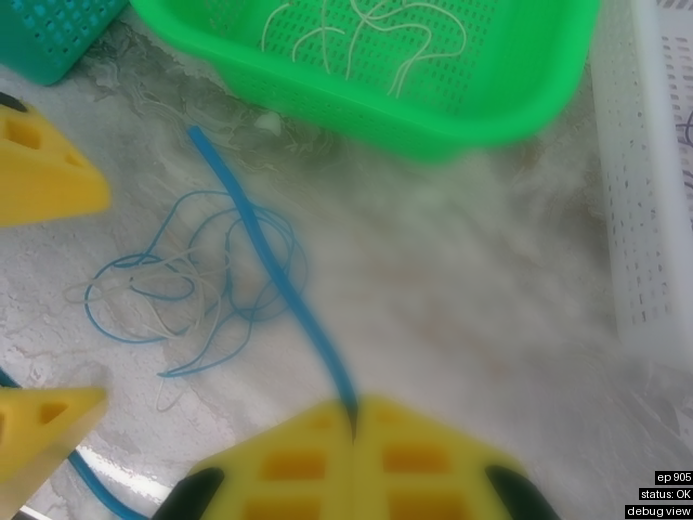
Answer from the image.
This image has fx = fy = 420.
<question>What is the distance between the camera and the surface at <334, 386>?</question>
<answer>approx. 27.1 centimetres</answer>
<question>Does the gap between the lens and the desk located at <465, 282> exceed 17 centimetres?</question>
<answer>yes</answer>
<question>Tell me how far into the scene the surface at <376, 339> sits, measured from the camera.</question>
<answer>approx. 27.9 centimetres</answer>
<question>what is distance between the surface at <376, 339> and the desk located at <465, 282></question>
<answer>approx. 7.3 centimetres</answer>
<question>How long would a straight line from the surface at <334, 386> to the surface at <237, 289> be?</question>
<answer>approx. 9.0 centimetres</answer>
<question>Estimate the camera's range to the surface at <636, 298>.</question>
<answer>approx. 25.0 centimetres</answer>
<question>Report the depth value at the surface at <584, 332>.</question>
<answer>approx. 28.5 centimetres</answer>
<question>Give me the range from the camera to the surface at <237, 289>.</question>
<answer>approx. 28.5 centimetres</answer>
